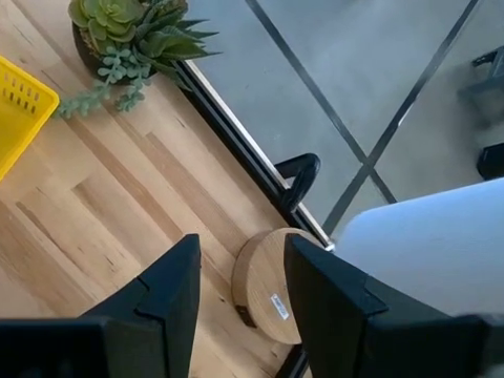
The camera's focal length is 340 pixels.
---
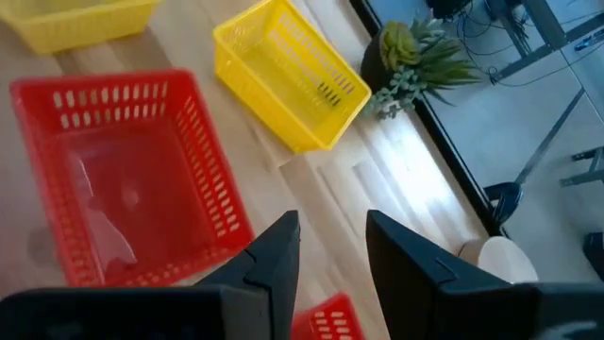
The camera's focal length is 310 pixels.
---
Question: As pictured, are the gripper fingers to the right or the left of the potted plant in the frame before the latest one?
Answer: Right.

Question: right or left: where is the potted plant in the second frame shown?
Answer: Right.

